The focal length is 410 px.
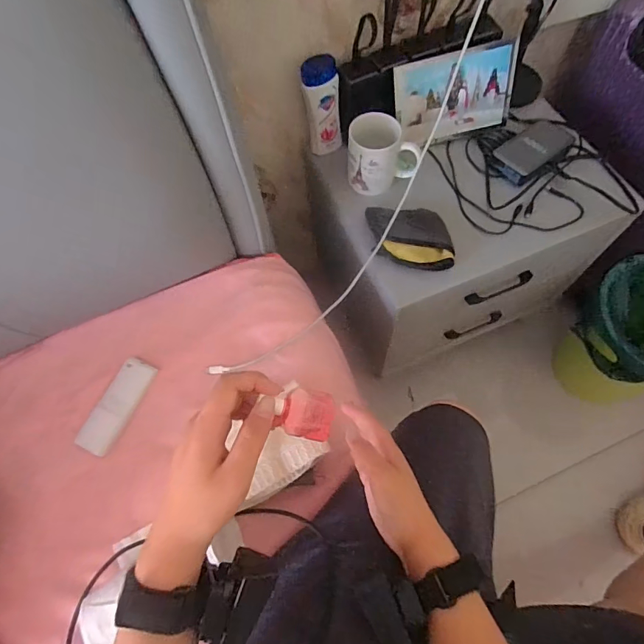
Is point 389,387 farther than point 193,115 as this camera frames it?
Yes

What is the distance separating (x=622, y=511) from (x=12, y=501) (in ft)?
3.512

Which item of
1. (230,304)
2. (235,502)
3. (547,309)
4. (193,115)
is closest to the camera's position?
(235,502)

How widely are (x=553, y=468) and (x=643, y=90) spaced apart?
74.6 centimetres

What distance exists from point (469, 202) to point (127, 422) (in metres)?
0.609

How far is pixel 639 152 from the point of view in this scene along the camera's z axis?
71.4 cm

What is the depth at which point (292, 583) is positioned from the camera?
1.311 ft

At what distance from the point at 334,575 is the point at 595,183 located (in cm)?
66.5

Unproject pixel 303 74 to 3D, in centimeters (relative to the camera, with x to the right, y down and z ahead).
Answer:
(-2.8, -36.8, 61.7)

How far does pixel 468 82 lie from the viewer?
65.4 centimetres

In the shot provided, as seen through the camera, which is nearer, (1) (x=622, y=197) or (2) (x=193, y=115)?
(2) (x=193, y=115)

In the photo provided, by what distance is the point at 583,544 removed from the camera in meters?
0.843

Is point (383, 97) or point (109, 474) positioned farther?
point (383, 97)

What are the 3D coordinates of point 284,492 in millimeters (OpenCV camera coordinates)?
(-45, 203, 494)

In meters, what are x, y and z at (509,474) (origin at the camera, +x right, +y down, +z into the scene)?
(0.419, 0.341, 0.926)

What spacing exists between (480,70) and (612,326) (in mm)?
524

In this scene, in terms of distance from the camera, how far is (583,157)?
671mm

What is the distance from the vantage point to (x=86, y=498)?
536mm

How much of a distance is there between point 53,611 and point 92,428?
210 millimetres

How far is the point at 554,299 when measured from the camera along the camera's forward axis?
0.924 m

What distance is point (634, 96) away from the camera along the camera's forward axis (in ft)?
2.311

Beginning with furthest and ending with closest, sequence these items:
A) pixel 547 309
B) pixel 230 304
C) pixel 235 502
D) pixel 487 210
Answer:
1. pixel 547 309
2. pixel 487 210
3. pixel 230 304
4. pixel 235 502

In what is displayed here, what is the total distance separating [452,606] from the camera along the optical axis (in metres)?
0.329
